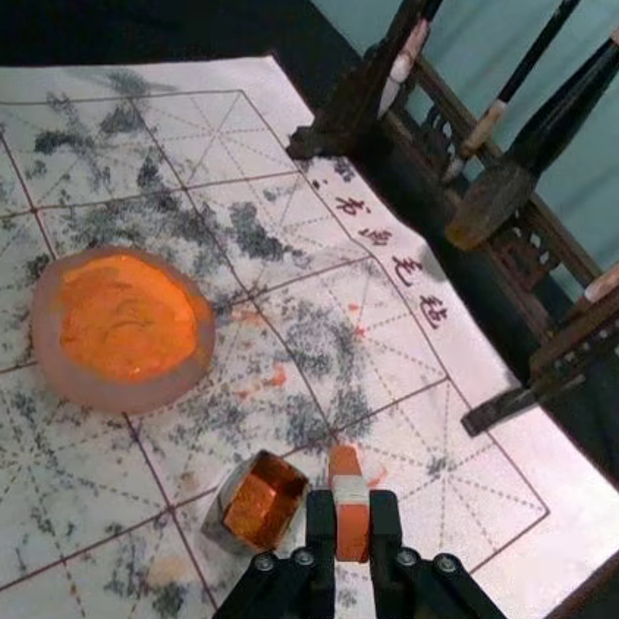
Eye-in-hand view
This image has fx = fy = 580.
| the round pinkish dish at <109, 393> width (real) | 9 cm |
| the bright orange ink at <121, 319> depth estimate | 31 cm |
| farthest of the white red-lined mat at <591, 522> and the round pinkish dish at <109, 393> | The white red-lined mat |
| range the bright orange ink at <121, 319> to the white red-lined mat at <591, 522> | 30 cm |
